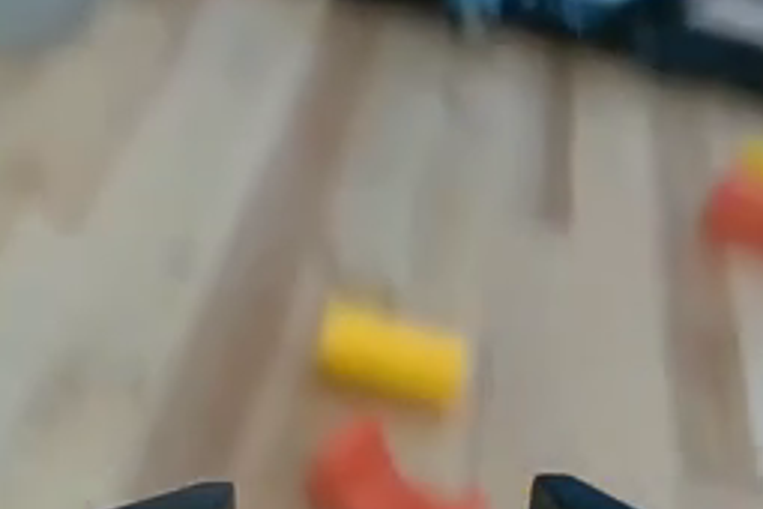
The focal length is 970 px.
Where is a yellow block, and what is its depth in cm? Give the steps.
Position in the image: (393, 357)
Opposite edges: (318, 335), (465, 374)
Apparent size = √((465 − 318)² + (374 − 335)²) = 152 px
True size ≈ 6.4 cm
Depth = focal length × true size / apparent size = 970 × 6.4 / 152 = 40.8 cm
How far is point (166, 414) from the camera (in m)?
0.394
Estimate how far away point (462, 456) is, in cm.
40.9
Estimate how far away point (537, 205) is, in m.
0.548
